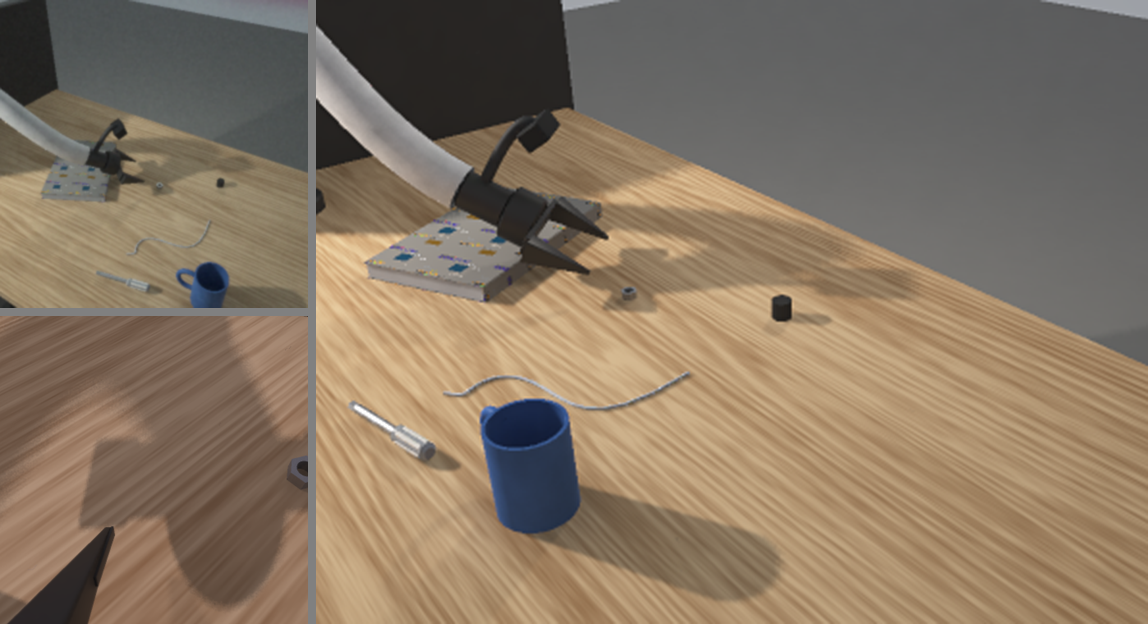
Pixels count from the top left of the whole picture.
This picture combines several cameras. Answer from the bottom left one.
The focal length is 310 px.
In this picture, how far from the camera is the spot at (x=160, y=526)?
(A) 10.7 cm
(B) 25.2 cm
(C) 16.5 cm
C
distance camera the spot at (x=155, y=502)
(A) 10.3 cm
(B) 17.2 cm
B
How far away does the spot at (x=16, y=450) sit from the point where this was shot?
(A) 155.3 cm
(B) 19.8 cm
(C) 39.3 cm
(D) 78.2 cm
B
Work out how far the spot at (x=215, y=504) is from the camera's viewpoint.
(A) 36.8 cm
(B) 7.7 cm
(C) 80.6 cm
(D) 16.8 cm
D
